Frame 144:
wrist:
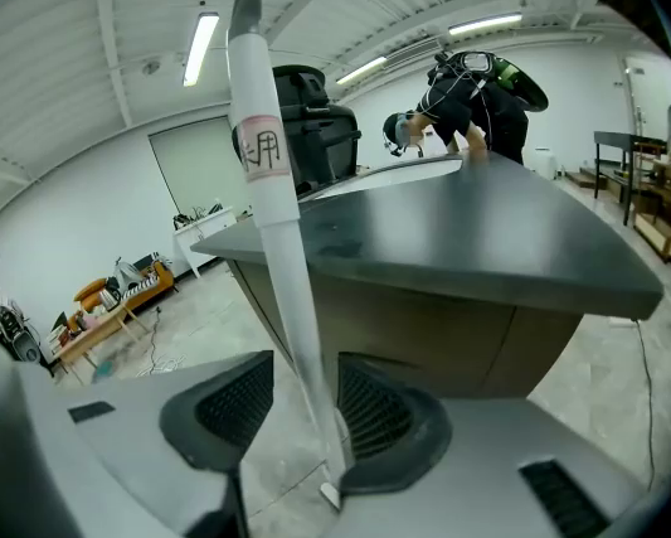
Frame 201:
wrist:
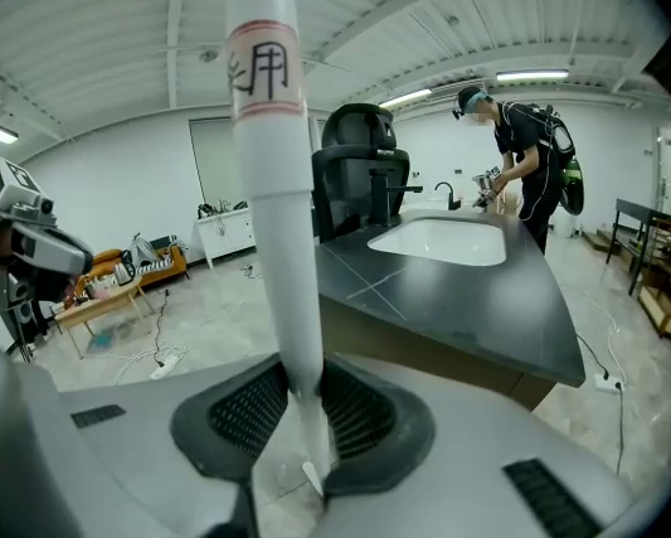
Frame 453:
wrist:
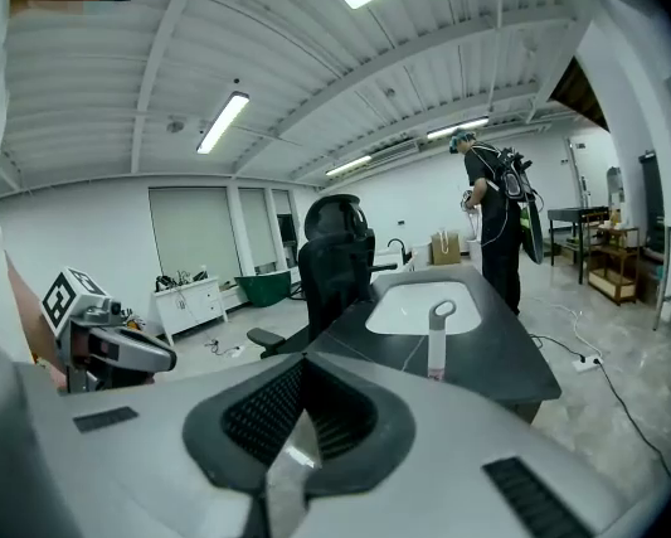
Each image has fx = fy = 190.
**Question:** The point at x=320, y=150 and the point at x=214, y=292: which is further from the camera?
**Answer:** The point at x=320, y=150

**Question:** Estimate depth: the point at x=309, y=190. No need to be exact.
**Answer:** 461 cm

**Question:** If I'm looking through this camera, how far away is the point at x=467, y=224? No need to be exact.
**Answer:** 381 cm

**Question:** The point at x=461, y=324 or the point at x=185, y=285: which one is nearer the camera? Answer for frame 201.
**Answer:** The point at x=461, y=324

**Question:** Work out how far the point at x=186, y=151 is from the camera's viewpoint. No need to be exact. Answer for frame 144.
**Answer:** 222 cm

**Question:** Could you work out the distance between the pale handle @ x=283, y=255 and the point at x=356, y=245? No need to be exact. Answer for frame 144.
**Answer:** 4 cm

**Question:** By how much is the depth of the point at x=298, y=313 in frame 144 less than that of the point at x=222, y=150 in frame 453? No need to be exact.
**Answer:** 233 cm

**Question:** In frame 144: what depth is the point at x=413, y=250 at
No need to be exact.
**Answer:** 8 cm

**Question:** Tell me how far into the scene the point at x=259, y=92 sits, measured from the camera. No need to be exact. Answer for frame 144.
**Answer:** 6 cm

